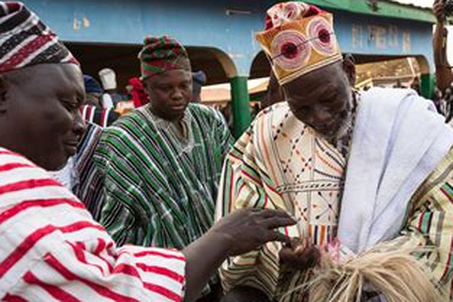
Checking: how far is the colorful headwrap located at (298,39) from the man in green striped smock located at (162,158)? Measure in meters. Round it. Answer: 1.1 meters
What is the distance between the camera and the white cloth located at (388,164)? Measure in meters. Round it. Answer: 2.2 meters
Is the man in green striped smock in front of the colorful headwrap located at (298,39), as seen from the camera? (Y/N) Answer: N
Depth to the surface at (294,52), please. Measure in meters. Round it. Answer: 2.3 meters
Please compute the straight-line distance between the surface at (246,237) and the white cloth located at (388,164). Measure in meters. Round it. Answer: 0.6 meters
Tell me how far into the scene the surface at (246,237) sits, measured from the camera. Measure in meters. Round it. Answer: 1.9 meters
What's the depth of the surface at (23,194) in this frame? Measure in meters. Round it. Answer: 1.5 meters
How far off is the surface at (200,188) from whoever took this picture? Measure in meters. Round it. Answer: 3.3 meters
